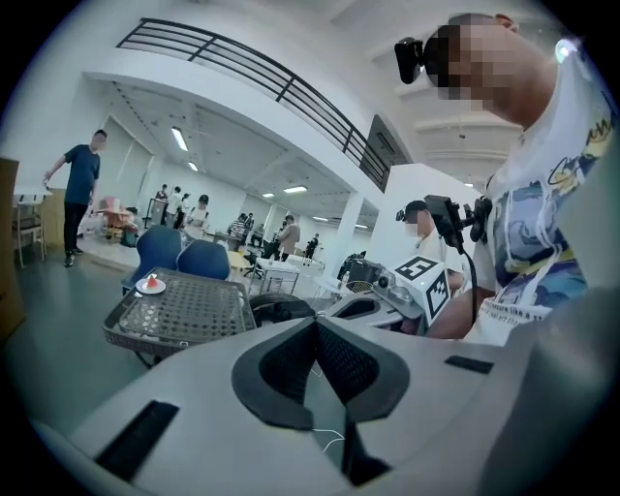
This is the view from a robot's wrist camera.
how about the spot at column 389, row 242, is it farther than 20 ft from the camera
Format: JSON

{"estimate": false}

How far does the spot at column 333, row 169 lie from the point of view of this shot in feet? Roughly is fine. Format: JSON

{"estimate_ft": 8}

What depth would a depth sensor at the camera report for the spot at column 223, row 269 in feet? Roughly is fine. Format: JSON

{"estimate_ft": 4}

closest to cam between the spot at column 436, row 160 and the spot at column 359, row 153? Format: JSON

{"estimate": "spot at column 359, row 153"}

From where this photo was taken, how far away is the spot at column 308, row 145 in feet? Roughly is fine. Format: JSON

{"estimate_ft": 7}

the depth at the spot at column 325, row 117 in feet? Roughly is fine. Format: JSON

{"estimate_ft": 7}

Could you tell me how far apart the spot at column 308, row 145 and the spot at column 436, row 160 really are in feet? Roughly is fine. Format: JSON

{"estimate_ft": 21}

